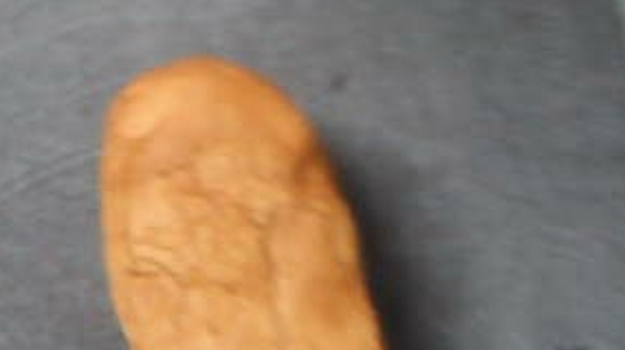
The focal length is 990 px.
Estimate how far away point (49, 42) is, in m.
0.25
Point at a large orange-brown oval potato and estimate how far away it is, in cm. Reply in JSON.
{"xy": [232, 256], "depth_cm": 18.7}
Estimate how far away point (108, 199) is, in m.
0.20
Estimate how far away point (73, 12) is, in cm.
25.3
